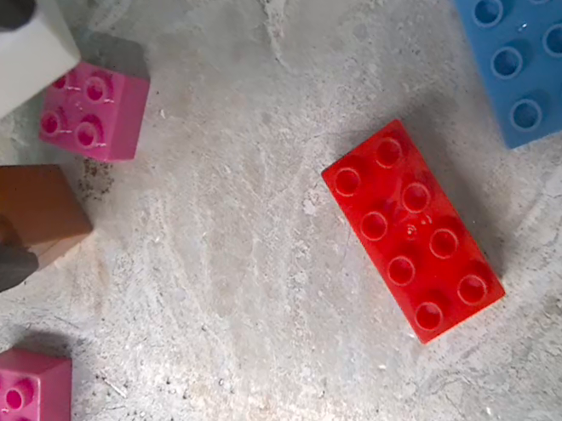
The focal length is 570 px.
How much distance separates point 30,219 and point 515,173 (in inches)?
6.89

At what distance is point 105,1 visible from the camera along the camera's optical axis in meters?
0.224

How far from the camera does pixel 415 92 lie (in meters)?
0.196

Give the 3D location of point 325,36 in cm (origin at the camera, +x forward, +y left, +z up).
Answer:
(20.2, -1.7, 5.9)

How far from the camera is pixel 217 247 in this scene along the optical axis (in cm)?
22.4

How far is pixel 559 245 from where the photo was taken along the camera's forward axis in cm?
19.1

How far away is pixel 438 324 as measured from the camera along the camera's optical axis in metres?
0.183

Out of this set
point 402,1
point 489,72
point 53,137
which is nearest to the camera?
point 489,72

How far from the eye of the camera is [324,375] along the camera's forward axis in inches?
8.61

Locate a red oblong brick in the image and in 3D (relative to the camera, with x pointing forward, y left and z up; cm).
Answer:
(412, 234), at (18.4, -4.3, -0.6)

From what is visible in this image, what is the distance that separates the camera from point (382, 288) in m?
0.209

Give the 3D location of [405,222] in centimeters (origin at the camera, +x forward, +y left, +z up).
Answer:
(18.4, -4.1, -0.3)

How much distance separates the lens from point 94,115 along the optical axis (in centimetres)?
21.2

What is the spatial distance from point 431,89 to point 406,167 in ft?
0.102

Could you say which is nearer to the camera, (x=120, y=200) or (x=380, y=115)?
(x=380, y=115)

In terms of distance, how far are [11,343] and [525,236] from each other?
8.41 inches

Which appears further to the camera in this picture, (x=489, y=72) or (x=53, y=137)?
(x=53, y=137)

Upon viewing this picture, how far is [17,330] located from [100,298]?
0.142 feet

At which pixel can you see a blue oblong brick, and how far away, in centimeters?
[523,30], 16.6 centimeters
